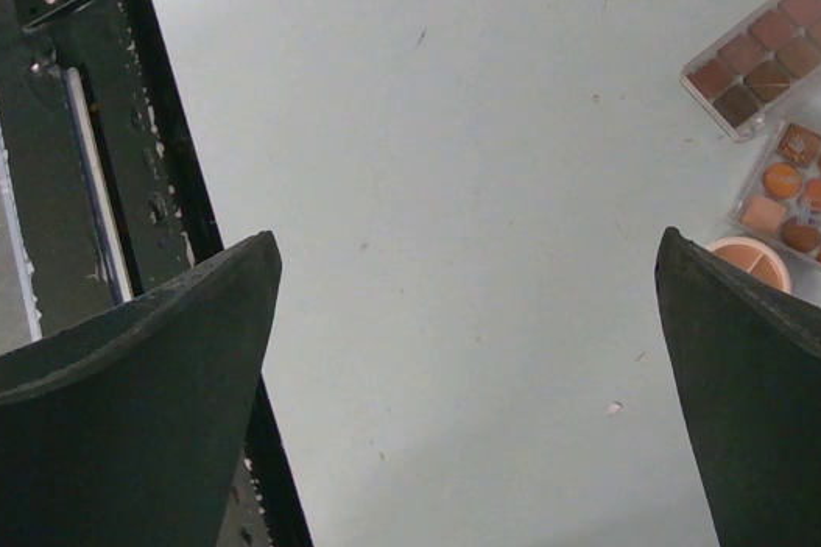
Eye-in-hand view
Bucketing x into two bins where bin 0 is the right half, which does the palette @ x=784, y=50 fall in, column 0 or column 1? Column 0.
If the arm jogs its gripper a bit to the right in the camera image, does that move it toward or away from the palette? Toward.
